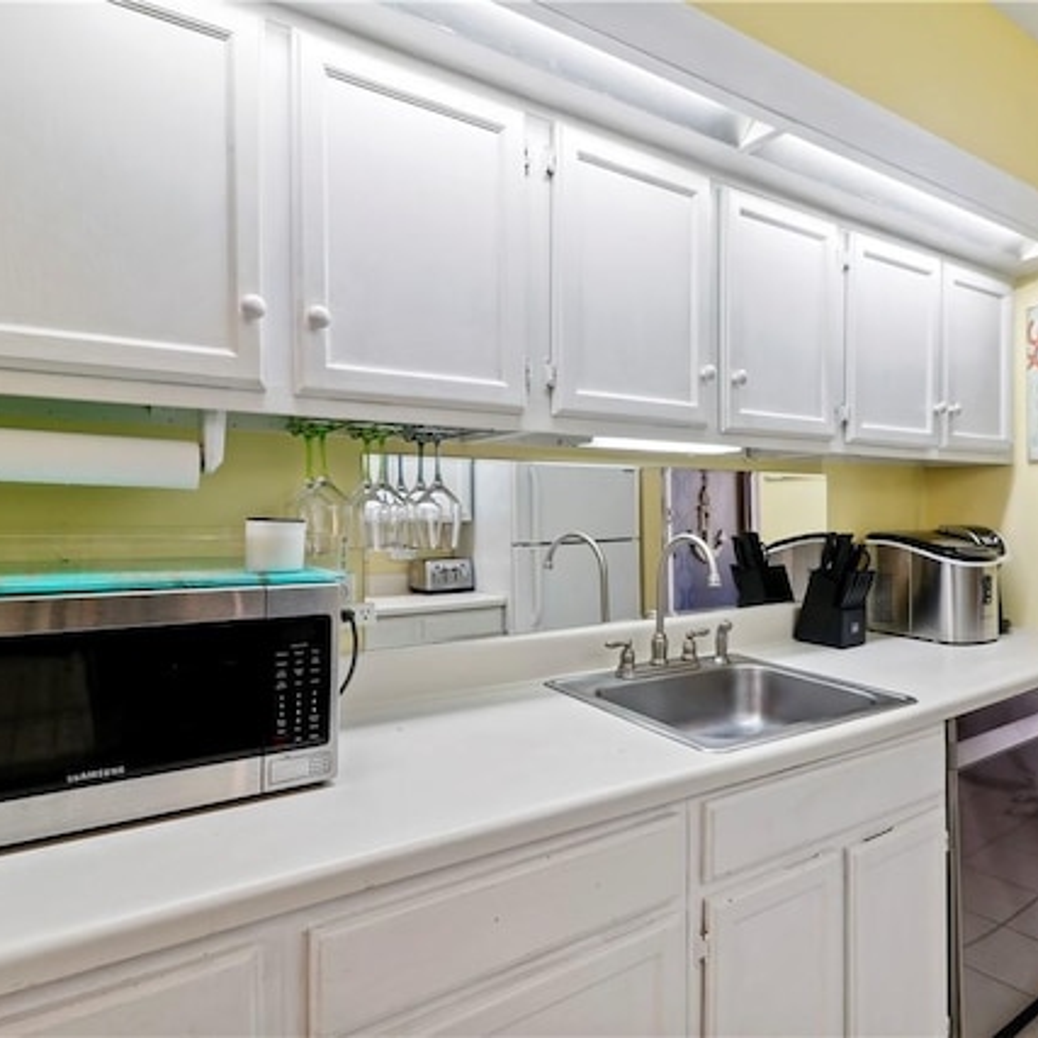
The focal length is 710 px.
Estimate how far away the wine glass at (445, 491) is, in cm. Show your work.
Endpoints: (435, 442), (454, 552)
Actual size ≈ 25.9 cm
Size in the image = sqrt((454 - 435)^2 + (552 - 442)^2) = 112 px
Depth = focal length * actual size / size in the image = 710 * 25.9 / 112 = 164.2 cm
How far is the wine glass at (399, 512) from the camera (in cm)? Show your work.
Endpoints: (397, 455), (396, 558)
Actual size ≈ 22.8 cm
Size in the image = sqrt((397 - 396)^2 + (558 - 455)^2) = 103 px
Depth = focal length * actual size / size in the image = 710 * 22.8 / 103 = 157.2 cm
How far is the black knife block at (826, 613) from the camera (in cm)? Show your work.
Endpoints: (822, 568), (822, 646)
Actual size ≈ 24.2 cm
Size in the image = 646 - 568 = 78 px
Depth = focal length * actual size / size in the image = 710 * 24.2 / 78 = 220.3 cm
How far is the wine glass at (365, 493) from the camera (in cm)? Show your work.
Endpoints: (371, 437), (364, 551)
Actual size ≈ 25.1 cm
Size in the image = sqrt((371 - 364)^2 + (551 - 437)^2) = 114 px
Depth = focal length * actual size / size in the image = 710 * 25.1 / 114 = 156.3 cm
